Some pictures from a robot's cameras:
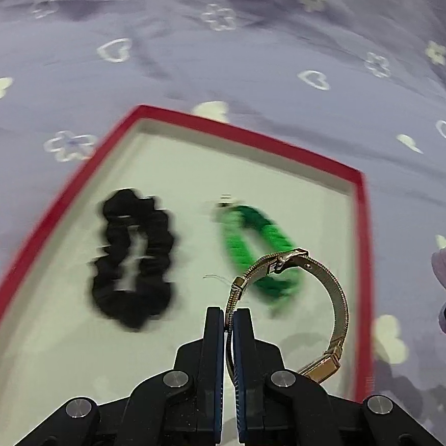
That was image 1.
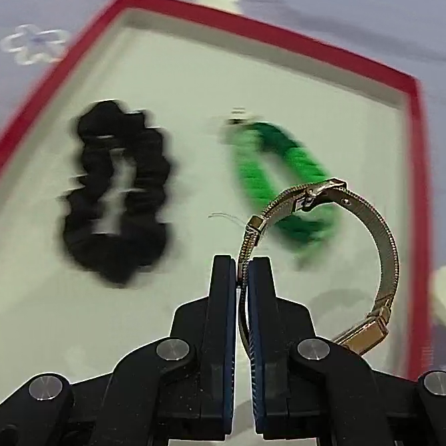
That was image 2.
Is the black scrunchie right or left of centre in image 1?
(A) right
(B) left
(B) left

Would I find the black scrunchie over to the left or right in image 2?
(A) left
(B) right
(A) left

